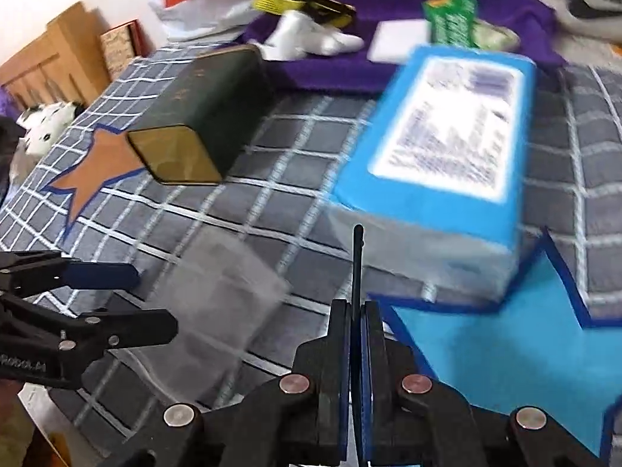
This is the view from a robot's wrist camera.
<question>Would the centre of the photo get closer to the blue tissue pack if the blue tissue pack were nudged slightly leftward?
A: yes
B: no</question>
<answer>A</answer>
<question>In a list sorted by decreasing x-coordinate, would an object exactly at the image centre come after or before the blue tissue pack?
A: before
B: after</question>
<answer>B</answer>
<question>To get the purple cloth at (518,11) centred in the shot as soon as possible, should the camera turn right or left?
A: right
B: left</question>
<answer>A</answer>
